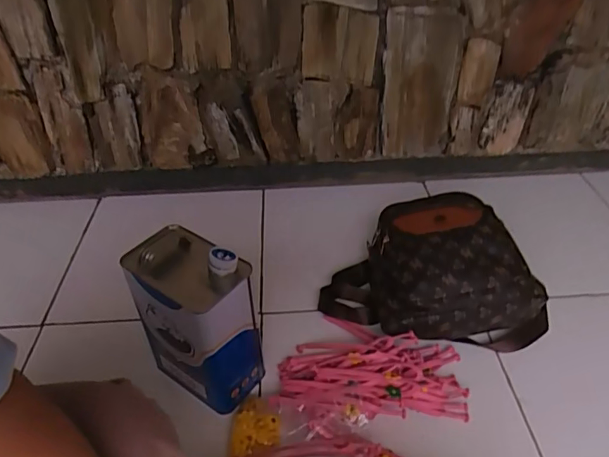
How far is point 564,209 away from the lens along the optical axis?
110.0cm

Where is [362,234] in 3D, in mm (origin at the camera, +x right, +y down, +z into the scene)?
(141, 15, 1169)

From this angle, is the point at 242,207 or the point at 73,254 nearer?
the point at 73,254

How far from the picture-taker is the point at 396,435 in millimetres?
688

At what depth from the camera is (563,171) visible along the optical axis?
1.136 m

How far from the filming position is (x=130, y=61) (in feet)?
3.089

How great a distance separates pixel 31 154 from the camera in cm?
105.0

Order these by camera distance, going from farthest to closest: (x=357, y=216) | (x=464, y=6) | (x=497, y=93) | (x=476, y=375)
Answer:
1. (x=357, y=216)
2. (x=497, y=93)
3. (x=464, y=6)
4. (x=476, y=375)

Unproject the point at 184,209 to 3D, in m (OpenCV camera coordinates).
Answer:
(-0.282, -0.044, 1.130)

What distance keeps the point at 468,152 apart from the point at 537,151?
0.542 ft

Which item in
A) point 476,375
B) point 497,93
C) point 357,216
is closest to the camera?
point 476,375

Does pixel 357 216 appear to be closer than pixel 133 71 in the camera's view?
No

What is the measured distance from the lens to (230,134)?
1.056 metres

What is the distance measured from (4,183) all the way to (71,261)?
0.271 m

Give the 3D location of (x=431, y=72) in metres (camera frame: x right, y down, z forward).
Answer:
(0.267, -0.328, 1.009)

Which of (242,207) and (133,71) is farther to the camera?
(242,207)

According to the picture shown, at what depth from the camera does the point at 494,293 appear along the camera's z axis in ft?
2.379

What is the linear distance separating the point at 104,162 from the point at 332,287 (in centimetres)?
59.3

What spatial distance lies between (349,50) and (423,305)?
1.727ft

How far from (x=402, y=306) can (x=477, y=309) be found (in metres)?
0.111

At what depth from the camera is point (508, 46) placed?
98.1 centimetres

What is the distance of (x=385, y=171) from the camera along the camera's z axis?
3.697ft

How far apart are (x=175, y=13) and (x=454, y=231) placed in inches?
25.19
